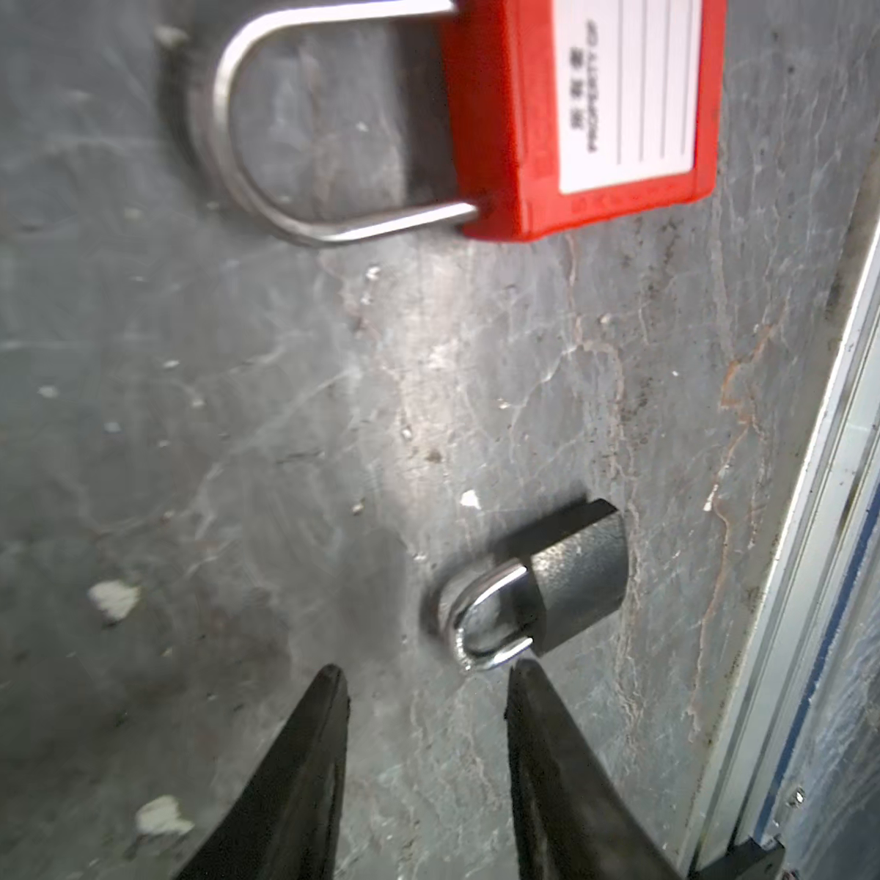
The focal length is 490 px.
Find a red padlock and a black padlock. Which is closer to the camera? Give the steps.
Red padlock: at (584, 83), depth ≈ 7.5 cm
Black padlock: at (564, 576), depth ≈ 11.7 cm
Compare the depths: 7.5 < 11.7
Closer: red padlock
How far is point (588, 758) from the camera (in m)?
0.072
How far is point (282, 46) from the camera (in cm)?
7.5
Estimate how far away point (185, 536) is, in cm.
8.9
